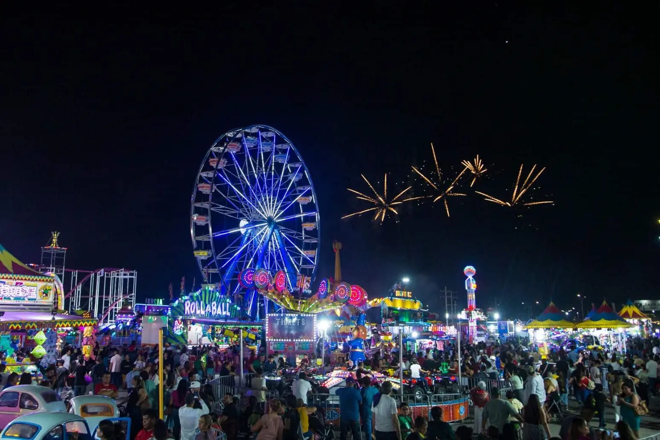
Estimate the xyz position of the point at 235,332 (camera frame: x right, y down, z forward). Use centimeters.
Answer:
(-435, 515, 2445)

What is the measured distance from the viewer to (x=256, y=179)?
32.4m

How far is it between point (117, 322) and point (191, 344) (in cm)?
1598

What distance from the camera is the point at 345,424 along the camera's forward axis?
867 centimetres

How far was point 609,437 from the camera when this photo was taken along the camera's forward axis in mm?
5727

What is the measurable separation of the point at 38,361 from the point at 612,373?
17.6m

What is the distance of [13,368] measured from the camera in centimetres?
1562

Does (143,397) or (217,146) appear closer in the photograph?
(143,397)

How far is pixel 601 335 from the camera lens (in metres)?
33.6

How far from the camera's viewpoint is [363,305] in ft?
85.3

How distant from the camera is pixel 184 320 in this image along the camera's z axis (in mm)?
27484

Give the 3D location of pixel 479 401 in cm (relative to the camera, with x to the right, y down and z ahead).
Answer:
(268, 325, 952)

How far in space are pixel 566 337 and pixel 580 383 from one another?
24.8 metres

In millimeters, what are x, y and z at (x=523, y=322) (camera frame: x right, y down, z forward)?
(25456, 13470, 70062)

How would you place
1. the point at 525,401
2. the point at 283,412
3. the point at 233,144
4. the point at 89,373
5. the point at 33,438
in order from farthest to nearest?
1. the point at 233,144
2. the point at 89,373
3. the point at 525,401
4. the point at 283,412
5. the point at 33,438

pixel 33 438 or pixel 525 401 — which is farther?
pixel 525 401

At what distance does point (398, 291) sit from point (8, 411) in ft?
111

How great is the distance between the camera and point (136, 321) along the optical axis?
3878 cm

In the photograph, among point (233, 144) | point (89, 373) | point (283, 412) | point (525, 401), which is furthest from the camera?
point (233, 144)

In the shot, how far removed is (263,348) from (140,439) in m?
18.8

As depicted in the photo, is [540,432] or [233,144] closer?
[540,432]

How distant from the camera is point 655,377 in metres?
15.3

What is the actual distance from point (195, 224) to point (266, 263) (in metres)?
4.82
